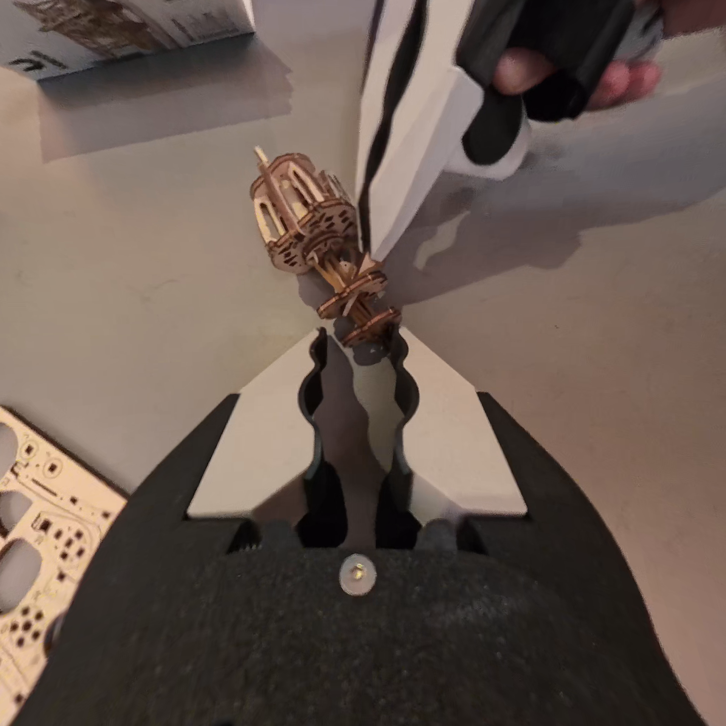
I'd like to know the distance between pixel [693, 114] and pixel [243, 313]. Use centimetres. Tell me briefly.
Just about 27.8 cm.
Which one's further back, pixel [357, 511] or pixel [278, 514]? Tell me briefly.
Probably pixel [357, 511].
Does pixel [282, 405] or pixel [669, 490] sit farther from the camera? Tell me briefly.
Farther: pixel [669, 490]
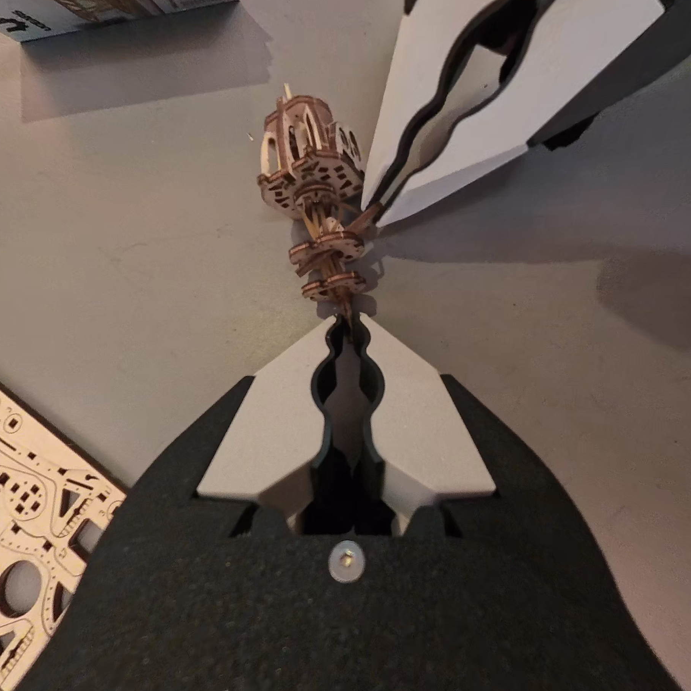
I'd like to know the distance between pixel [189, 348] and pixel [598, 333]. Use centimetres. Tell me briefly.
Just about 20.0 cm.
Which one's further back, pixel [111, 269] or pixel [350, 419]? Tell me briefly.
Probably pixel [111, 269].
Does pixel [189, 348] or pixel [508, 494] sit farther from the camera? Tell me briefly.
Farther: pixel [189, 348]
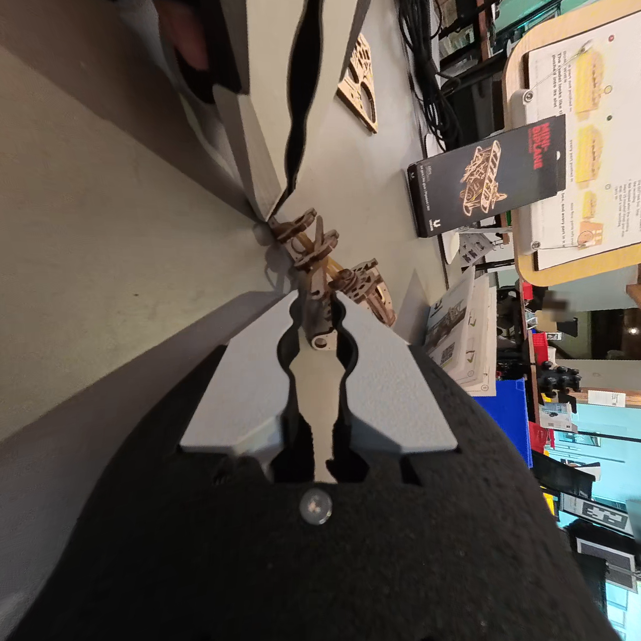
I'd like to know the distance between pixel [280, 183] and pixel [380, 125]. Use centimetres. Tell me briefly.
Just about 24.7 cm.
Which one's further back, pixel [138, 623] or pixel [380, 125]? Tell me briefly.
Probably pixel [380, 125].
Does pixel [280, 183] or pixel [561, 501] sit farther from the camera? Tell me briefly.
Farther: pixel [561, 501]
